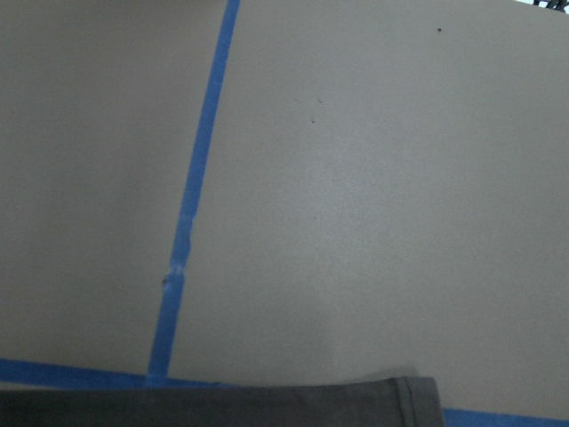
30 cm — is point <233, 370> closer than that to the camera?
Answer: yes
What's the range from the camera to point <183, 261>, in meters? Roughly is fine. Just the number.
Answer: 0.23
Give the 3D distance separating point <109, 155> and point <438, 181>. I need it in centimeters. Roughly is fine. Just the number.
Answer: 22
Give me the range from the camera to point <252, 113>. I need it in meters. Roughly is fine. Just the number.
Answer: 0.29
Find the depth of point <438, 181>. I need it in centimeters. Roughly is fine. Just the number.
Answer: 30
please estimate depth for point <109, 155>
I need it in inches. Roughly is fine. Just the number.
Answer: 10
